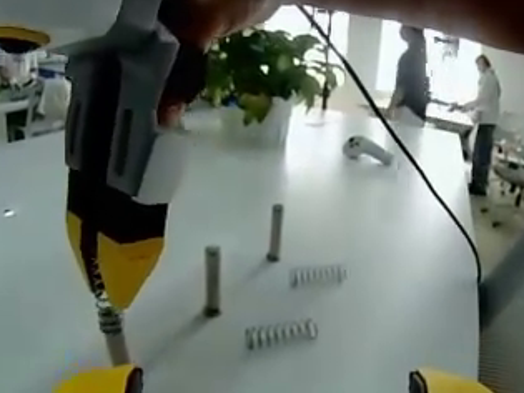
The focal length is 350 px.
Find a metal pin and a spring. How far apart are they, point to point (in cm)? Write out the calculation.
Metal pin: pixel (278, 208), depth ≈ 34.4 cm
Spring: pixel (263, 337), depth ≈ 25.2 cm
Offset in the image plane ≈ 9.7 cm
Depth offset = 34.4 − 25.2 = 9.2 cm
Distance = √(offset in the image plane² + depth offset²) = √(9.7² + 9.2²) = 13.4 cm
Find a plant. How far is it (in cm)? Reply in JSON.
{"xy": [255, 67], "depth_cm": 79.7}
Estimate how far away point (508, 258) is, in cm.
31.4
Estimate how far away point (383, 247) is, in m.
0.410
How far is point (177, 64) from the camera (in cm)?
12.1
